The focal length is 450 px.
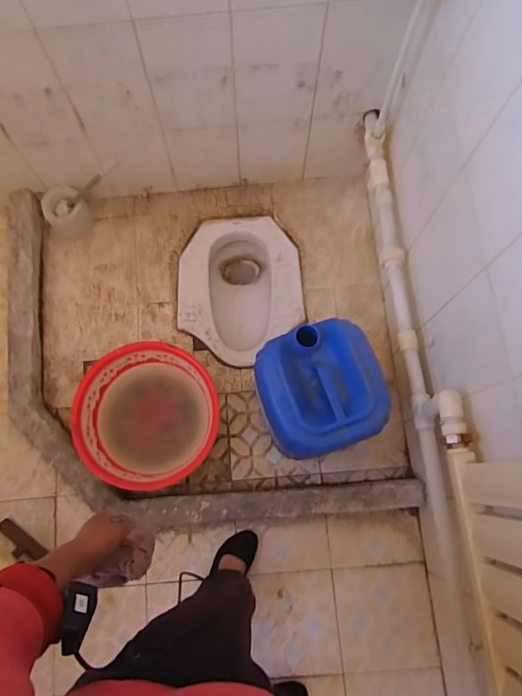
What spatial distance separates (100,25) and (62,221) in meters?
0.562

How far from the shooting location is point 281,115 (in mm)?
1203

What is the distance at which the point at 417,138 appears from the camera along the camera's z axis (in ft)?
3.387

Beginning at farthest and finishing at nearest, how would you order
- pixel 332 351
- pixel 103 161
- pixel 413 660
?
1. pixel 103 161
2. pixel 413 660
3. pixel 332 351

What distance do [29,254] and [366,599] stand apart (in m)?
1.333

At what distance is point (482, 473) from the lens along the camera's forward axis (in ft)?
2.594

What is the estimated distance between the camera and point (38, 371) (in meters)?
1.237

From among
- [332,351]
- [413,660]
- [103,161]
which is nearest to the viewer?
[332,351]

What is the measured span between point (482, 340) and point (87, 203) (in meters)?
1.153

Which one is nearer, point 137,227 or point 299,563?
point 299,563

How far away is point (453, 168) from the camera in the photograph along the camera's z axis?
88.3cm

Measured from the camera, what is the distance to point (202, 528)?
117.1 centimetres

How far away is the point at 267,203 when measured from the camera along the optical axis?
4.681 feet

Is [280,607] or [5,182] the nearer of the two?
[280,607]

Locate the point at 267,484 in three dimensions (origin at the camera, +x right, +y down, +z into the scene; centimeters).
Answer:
(1.7, 37.7, 120.9)

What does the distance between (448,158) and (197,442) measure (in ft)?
2.897

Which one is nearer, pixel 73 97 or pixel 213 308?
pixel 73 97

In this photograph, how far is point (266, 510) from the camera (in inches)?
43.69

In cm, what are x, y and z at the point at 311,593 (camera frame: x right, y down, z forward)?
(12.9, 63.8, 112.7)

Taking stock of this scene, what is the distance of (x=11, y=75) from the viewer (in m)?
1.023

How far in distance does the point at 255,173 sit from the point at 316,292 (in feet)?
1.346

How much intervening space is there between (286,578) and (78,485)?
595mm

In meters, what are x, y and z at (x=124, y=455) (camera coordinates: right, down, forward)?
(-0.376, 0.297, 1.200)
